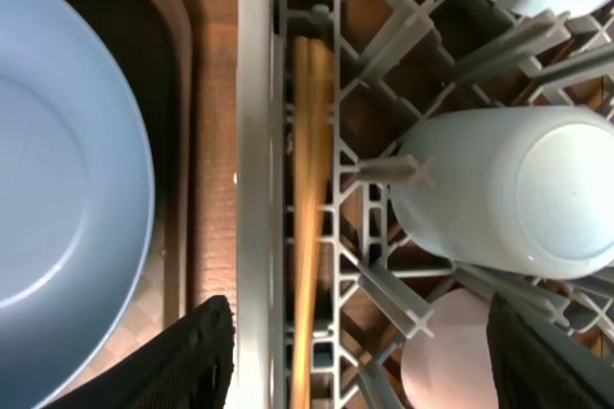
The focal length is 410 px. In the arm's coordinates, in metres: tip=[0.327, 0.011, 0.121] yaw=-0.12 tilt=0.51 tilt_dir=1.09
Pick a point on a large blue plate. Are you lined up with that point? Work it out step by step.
Large blue plate: pixel (52, 185)
Spot straight below the gripper: (308, 258)
Gap right in the image: about -0.123 m
Gap up in the image: about 0.036 m
Image right, in the arm's axes = (cos(yaw), sin(yaw)) = (cos(-0.12), sin(-0.12)) = (0.993, -0.120)
Image up, in the arm's axes = (-sin(yaw), cos(yaw)) = (0.120, 0.993)
Move = gap right * image right + gap up * image up = -0.123 * (0.993, -0.120) + 0.036 * (0.120, 0.993) = (-0.118, 0.051) m
New position = tip + move = (0.327, 0.011) + (-0.118, 0.051) = (0.209, 0.062) m
Distance to move = sqrt((-0.118)^2 + 0.051^2) = 0.129 m
Lined up (within 0.02 m)? 0.129 >= 0.02, so no
